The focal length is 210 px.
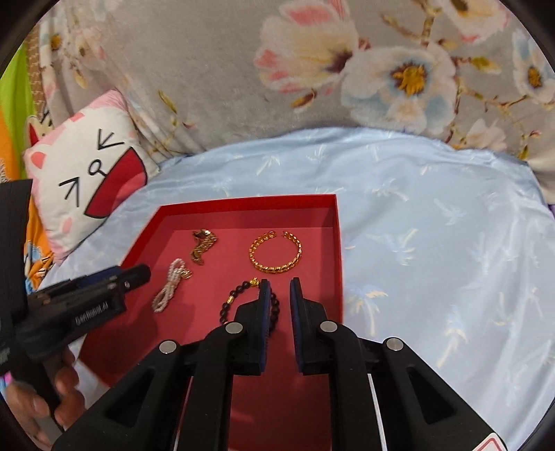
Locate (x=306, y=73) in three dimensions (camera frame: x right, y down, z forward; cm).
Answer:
(4.6, -26.9, 28.7)

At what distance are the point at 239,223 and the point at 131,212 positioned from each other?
280mm

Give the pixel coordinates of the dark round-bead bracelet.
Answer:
[236, 298]

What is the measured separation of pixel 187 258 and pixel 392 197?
28.1cm

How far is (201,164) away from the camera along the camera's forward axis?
413 mm

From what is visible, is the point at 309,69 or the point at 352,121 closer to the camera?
the point at 309,69

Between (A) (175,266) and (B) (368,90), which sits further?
(B) (368,90)

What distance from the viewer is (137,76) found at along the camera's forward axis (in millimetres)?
306

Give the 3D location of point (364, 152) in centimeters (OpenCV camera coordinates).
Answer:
(13.7, -12.9, 30.8)

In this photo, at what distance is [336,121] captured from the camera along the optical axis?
35.9 cm

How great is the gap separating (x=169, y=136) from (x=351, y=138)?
42.5 cm

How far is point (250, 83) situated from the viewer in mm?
321

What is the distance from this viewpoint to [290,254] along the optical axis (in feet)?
0.785

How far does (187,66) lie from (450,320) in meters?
0.545

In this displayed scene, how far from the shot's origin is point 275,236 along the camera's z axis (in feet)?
0.855

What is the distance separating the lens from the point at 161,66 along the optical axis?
28.7 centimetres

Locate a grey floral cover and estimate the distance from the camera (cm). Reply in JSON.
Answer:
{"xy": [215, 76], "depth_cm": 31.2}

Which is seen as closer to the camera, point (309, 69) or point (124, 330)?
point (124, 330)

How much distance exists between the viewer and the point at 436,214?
0.736 feet
